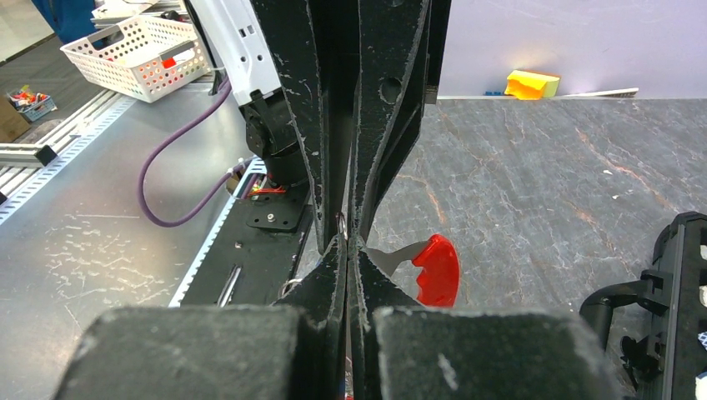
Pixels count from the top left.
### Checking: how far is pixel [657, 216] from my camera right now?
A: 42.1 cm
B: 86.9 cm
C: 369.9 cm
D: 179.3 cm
A

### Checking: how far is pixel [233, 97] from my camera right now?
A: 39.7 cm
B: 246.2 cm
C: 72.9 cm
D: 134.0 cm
C

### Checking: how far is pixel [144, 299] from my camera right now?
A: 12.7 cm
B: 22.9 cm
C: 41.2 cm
C

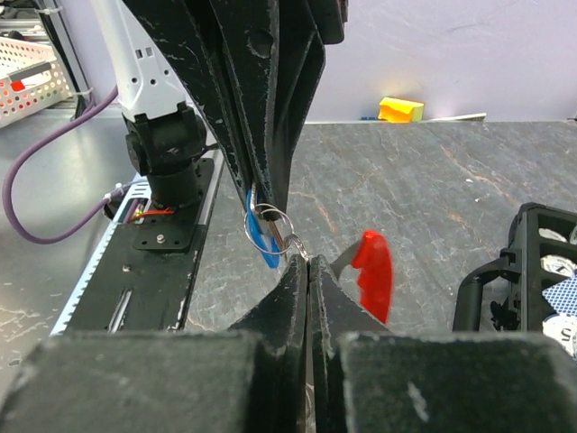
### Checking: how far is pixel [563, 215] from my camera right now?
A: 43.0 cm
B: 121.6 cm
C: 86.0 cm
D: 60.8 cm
A

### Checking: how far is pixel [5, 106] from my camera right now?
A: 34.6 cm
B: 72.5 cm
B

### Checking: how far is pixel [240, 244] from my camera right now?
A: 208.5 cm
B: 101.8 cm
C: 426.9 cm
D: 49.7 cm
D

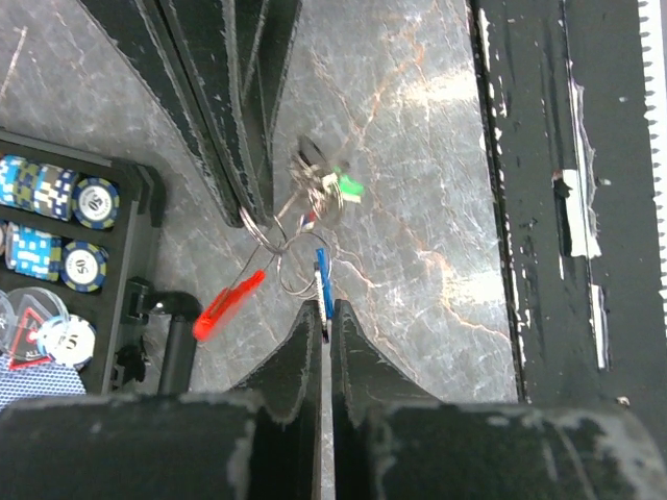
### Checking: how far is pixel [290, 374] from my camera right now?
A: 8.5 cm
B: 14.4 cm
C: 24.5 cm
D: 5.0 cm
A

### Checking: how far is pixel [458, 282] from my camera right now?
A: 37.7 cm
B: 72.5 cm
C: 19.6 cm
A

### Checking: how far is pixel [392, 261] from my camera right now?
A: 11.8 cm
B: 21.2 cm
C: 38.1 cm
C

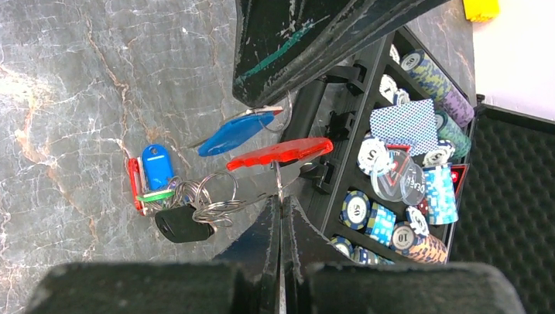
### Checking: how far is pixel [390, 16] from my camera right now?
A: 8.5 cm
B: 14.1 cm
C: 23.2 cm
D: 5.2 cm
A

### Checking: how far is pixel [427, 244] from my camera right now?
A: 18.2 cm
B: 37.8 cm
B

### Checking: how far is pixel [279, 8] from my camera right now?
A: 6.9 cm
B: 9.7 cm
B

